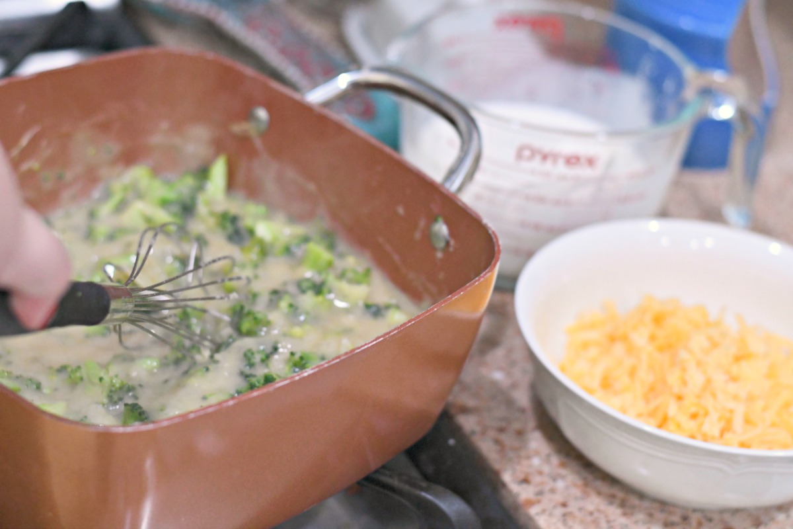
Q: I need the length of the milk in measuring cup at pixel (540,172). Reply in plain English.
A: 14.5 centimetres or so.
